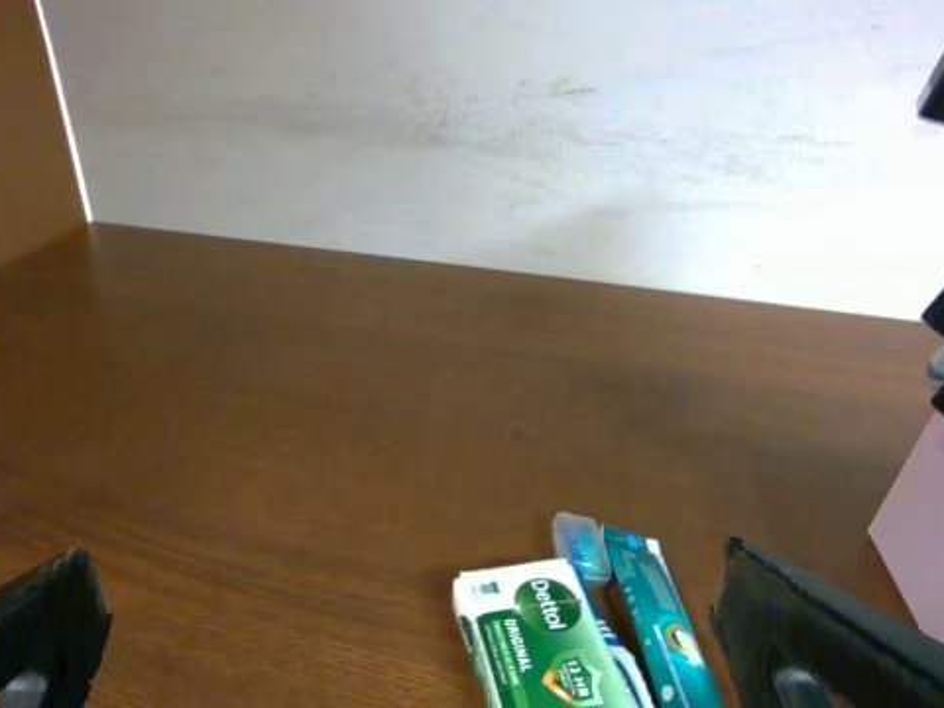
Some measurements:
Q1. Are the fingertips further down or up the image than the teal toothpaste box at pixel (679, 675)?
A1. The fingertips are further up in the image.

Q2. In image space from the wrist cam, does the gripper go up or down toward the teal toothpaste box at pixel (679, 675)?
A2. Direction: down.

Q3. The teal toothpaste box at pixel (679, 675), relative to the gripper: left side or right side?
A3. For the teal toothpaste box at pixel (679, 675), it's right.

